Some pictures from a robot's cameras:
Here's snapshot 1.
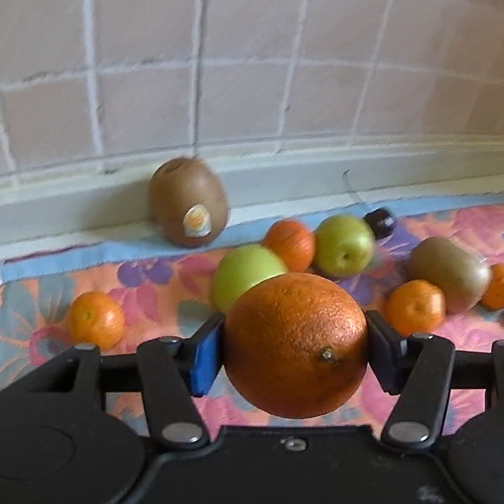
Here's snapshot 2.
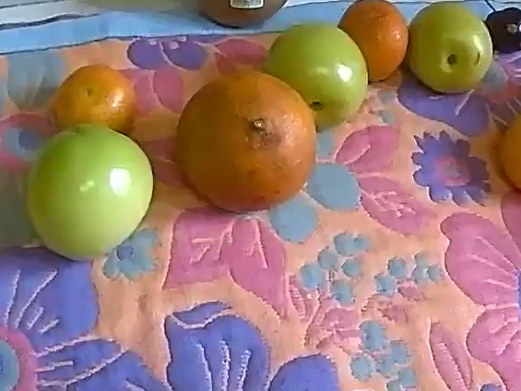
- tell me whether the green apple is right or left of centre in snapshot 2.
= left
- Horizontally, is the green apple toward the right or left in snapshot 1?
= right
